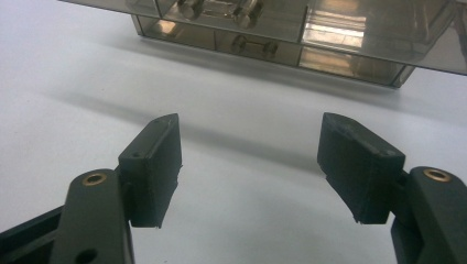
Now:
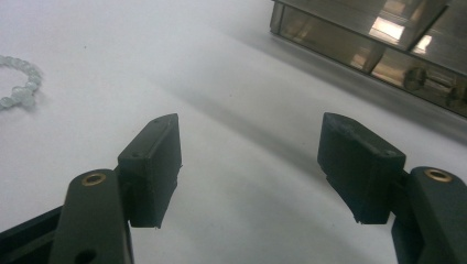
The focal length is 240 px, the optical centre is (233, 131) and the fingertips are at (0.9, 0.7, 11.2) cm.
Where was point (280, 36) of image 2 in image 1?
[149, 38]
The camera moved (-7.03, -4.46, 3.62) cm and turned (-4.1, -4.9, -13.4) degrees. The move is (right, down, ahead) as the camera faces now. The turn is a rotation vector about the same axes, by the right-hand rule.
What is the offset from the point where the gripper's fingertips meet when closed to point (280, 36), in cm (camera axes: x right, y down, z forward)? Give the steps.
Match in image 1: (149, 38)
Lens distortion: small
Corrected for the turn = (149, 38) rotated by (4.1, 4.9, 13.4) degrees = (195, 5)
Shift in x = 195 - 280 = -85 px
Pixels from centre = 195 - 233 = -38 px
Depth = (focal length * move right - pixels from centre * move ahead) / shift = (240 * (-7.03) - (-38) * 3.62) / (-85) = (-1687.2 - (-137.56)) / (-85) = -1549.64 / (-85) = 18.2 cm
Right of the camera = (x - centre x) * depth / focal length = (280 - 233) * 18.2 / 240 = 3.6 cm
Down from the camera = (y - centre y) * depth / focal length = (36 - 131) * 18.2 / 240 = -7.2 cm
Offset = (right, down, depth) - fingertips = (3.6, -7.2, 18.2) - (0.9, 0.7, 11.2) = (2.7, -7.9, 7.0) cm
Between the fingers? no
